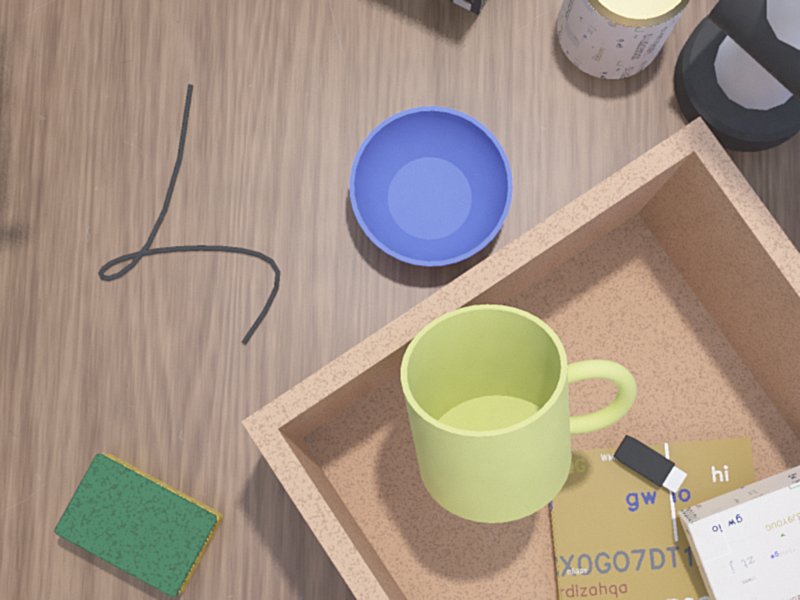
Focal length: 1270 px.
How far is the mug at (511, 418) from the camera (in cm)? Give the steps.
Actual size ≈ 11.1 cm
Edges: (415, 336), (569, 467)
Apparent size = √((569 − 415)² + (467 − 336)²) = 202 px
Depth = focal length × actual size / apparent size = 1270 × 11.1 / 202 = 69.8 cm
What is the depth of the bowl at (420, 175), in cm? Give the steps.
Actual size ≈ 10.5 cm
Edges: (374, 129), (488, 242)
Apparent size = √((488 − 374)² + (242 − 129)²) = 161 px
Depth = focal length × actual size / apparent size = 1270 × 10.5 / 161 = 82.8 cm
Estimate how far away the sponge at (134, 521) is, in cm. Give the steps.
Actual size ≈ 9.0 cm
Edges: (76, 490), (201, 558)
Apparent size = √((201 − 76)² + (558 − 490)²) = 142 px
Depth = focal length × actual size / apparent size = 1270 × 9.0 / 142 = 80.5 cm
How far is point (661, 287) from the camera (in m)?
0.85
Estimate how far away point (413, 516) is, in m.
0.83
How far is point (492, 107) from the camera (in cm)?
87.3
